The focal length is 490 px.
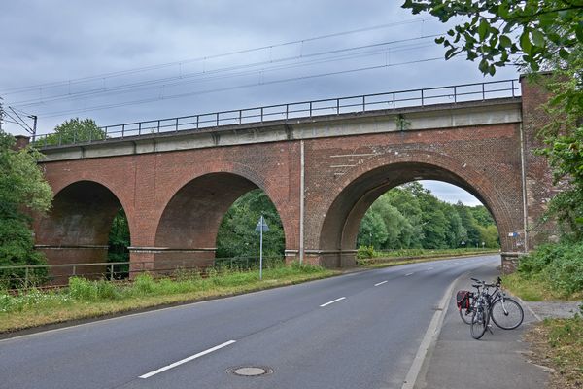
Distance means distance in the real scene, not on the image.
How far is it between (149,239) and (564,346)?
81.4 feet

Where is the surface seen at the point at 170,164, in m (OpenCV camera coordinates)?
(-7.10, -1.74, 28.81)

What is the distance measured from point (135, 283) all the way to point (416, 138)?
1442 centimetres

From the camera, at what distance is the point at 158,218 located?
93.8 feet

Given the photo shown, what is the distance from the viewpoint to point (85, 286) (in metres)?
13.1

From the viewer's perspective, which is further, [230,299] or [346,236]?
[346,236]

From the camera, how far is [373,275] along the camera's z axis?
26594 millimetres

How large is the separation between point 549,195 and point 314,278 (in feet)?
34.8

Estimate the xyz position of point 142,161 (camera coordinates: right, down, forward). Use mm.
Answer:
(-9029, -1971, 29719)

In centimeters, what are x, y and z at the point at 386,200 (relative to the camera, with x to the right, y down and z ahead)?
(1326, 88, 6869)

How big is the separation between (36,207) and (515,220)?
24867 millimetres

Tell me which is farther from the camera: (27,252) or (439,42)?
(27,252)

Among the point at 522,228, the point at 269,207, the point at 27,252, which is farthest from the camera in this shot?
the point at 269,207

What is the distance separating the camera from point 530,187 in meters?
21.0

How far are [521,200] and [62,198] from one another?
28.6 metres

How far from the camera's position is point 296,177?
2566 cm

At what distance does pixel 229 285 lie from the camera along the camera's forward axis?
18141 millimetres

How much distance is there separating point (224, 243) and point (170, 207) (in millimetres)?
11724

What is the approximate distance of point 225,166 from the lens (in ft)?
89.8

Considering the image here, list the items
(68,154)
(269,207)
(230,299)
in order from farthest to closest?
(269,207) > (68,154) > (230,299)

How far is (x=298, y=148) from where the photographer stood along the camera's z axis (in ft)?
84.7

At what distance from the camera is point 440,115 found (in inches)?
904

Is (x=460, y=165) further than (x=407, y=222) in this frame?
No
